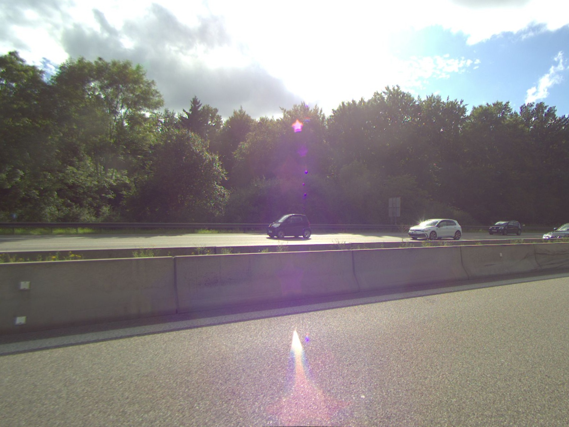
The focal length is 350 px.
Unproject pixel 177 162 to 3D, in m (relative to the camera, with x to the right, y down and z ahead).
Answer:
(-9.19, -4.23, 30.88)

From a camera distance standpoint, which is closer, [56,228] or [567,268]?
[567,268]

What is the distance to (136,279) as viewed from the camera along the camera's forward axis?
528 cm

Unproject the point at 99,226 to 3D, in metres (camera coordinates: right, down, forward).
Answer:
(-12.46, 0.87, 24.31)

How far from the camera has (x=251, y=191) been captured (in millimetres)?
34356

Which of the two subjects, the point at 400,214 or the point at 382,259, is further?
the point at 400,214

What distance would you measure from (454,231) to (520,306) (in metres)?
20.6

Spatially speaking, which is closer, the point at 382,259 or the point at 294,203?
the point at 382,259

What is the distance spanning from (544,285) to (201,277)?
23.8 ft

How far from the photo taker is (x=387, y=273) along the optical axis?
7494 millimetres

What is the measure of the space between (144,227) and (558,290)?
2458cm

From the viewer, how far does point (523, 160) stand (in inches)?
2264

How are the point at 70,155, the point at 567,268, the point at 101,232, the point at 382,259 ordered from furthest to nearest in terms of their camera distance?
the point at 70,155 > the point at 101,232 > the point at 567,268 > the point at 382,259

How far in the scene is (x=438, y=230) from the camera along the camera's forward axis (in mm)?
23963

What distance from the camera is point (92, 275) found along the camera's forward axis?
5021 millimetres

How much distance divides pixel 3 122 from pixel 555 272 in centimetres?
3234

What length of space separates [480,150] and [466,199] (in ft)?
30.0

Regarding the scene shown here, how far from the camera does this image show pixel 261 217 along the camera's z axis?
34.0m

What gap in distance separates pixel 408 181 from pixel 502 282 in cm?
3708

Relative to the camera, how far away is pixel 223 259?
5.92m

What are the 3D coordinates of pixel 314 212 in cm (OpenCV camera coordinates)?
(331, -10, 3778)

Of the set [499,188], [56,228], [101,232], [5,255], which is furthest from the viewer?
[499,188]

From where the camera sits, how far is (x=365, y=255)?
290 inches
